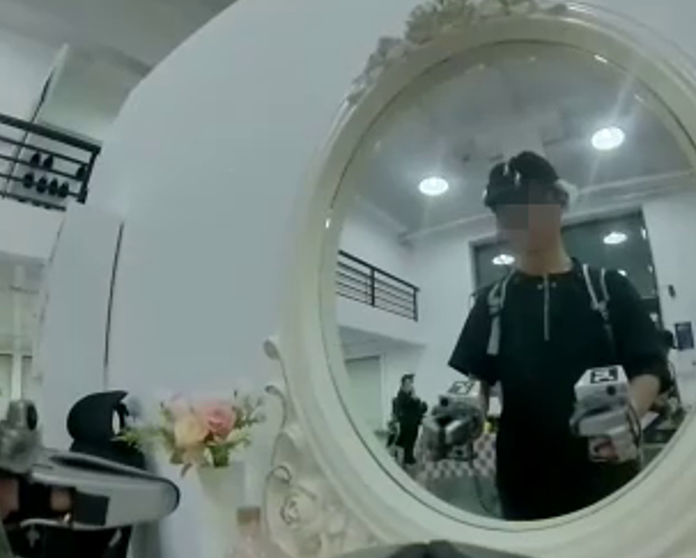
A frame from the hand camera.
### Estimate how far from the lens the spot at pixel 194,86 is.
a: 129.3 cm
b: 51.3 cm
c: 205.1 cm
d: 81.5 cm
a

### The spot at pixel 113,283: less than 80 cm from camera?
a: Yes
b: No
b

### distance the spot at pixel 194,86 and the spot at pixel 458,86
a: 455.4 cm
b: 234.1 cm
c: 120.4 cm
c

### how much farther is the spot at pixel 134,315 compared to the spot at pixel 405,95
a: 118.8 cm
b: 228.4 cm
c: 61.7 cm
c

